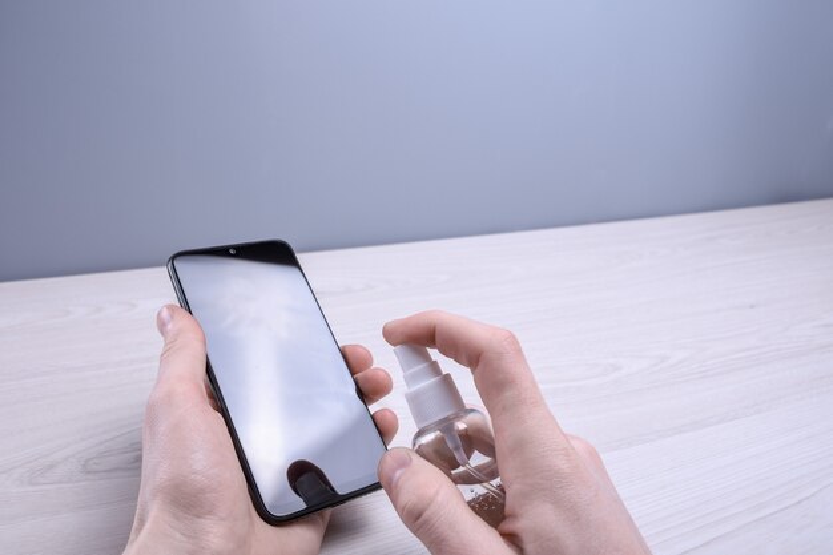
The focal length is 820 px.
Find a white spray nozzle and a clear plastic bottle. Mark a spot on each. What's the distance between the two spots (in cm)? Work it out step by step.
White spray nozzle: at (427, 386), depth ≈ 38.3 cm
Clear plastic bottle: at (451, 433), depth ≈ 39.2 cm
Gap in the image plane ≈ 2.6 cm
Depth gap = 39.2 - 38.3 = 0.9 cm
Distance = √(gap in the image plane² + depth gap²) = √(2.6² + 0.9²) = 2.8 cm
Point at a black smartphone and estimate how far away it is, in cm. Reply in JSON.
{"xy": [280, 379], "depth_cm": 43.3}
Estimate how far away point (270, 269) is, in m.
0.489
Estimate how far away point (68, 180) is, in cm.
58.6
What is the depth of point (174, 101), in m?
0.597
